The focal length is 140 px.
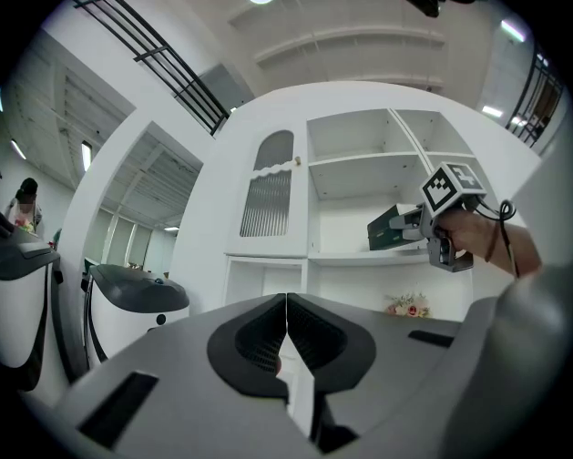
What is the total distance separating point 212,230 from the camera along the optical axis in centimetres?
90.0

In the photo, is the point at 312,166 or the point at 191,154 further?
the point at 191,154

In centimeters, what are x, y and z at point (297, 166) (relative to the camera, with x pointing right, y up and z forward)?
(3.8, 22.1, 45.3)

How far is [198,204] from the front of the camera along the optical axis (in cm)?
112.7

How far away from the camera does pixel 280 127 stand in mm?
588

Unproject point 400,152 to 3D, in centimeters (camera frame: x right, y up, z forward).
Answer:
(37.4, 25.3, 34.0)

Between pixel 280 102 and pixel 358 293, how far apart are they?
1.951 m

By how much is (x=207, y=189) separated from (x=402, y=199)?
4.653 ft

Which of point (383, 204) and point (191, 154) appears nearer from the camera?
point (383, 204)

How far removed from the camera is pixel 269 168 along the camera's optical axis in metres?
0.505

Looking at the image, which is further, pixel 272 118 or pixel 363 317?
pixel 272 118

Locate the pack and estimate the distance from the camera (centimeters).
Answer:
[379,233], 33.7 centimeters

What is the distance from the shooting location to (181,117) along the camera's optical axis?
105.8 centimetres

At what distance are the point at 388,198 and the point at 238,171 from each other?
40.43 inches

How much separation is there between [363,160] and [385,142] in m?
0.365

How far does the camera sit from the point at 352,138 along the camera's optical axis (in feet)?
1.975

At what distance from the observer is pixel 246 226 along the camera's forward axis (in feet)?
1.496

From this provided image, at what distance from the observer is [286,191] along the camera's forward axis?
0.438m
